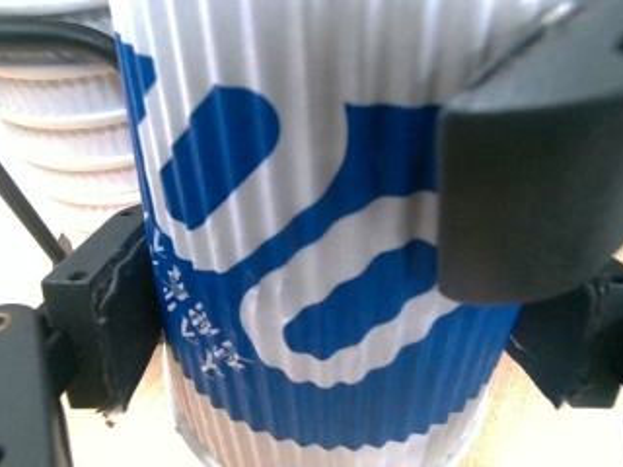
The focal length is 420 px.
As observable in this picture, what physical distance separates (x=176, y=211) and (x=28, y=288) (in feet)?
0.599

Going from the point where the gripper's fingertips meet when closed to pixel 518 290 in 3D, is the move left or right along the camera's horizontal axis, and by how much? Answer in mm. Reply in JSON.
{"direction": "right", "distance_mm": 21}

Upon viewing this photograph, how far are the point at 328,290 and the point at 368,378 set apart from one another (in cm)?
1.8

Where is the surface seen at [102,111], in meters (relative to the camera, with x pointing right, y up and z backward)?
(-0.058, 0.034, -0.114)

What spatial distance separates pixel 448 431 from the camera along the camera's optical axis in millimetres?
82

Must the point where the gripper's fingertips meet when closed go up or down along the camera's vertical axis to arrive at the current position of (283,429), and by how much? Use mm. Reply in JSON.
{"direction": "down", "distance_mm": 32}

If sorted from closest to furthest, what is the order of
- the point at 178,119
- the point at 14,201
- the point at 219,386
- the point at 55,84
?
the point at 178,119
the point at 219,386
the point at 55,84
the point at 14,201

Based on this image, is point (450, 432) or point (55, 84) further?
point (55, 84)

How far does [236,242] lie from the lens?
5.9 cm

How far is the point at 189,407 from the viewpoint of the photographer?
83 mm

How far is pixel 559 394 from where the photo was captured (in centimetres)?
8.2

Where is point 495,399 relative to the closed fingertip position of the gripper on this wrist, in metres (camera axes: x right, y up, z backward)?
(0.066, -0.064, -0.057)

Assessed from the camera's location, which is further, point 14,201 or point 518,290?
point 14,201

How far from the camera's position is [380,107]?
0.160 feet

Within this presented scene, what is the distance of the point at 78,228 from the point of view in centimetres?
15.0

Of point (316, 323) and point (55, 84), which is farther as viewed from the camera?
point (55, 84)

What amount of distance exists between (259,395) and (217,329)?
1.4 cm

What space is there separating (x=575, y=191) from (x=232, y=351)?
5.3 centimetres

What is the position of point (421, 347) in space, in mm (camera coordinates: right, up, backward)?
(17, -18, -68)

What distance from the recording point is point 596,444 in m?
0.159

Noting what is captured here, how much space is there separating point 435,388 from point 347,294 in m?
0.027

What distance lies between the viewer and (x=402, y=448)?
0.079m

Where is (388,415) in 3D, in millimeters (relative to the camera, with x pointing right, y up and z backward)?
(13, -31, -73)

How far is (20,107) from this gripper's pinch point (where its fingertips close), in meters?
0.094

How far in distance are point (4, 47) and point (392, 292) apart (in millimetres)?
102

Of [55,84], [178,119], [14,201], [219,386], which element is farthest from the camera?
[14,201]

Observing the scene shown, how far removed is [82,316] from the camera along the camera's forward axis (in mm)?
70
